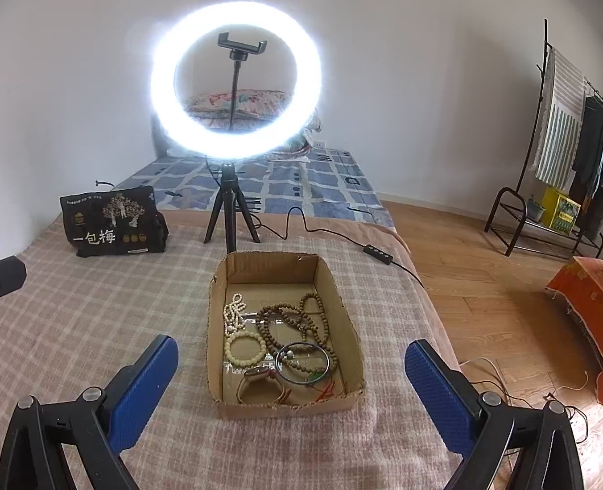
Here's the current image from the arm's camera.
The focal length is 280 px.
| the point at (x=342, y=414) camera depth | 28.5 cm |
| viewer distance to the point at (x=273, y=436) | 25.3 cm |
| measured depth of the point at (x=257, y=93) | 110.2 cm |
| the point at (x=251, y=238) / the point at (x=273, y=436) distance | 42.8 cm |
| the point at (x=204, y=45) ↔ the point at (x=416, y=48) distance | 131.1 cm |
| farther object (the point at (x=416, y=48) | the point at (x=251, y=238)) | The point at (x=416, y=48) |
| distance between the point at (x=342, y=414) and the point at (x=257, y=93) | 123.7 cm |
